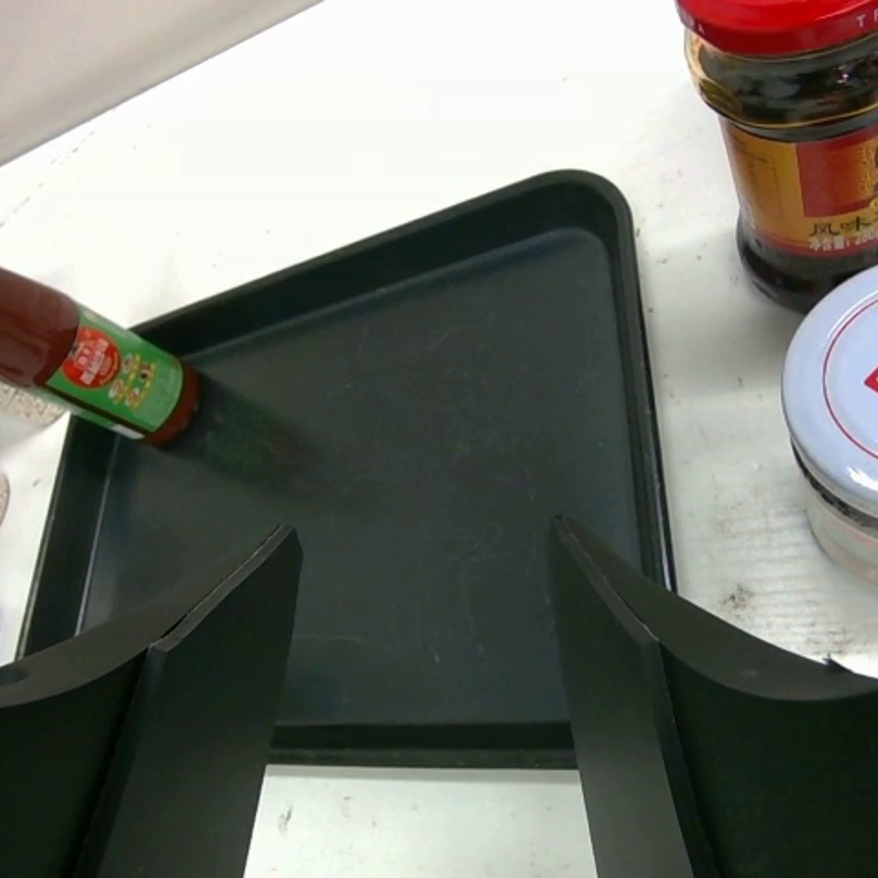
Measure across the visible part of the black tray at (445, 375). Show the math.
True size: about 23.6 cm
Edges: (346, 249), (346, 761)
Size in pixels = 761 - 249 = 512 px
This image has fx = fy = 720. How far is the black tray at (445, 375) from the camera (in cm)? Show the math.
Depth = focal length * true size / size in pixels = 720 * 23.6 / 512 = 33.2 cm
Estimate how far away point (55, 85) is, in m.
0.640
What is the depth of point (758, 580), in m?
0.239
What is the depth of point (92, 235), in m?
0.551
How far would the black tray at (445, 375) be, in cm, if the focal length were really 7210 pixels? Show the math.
Depth = focal length * true size / size in pixels = 7210 * 23.6 / 512 = 332.3 cm
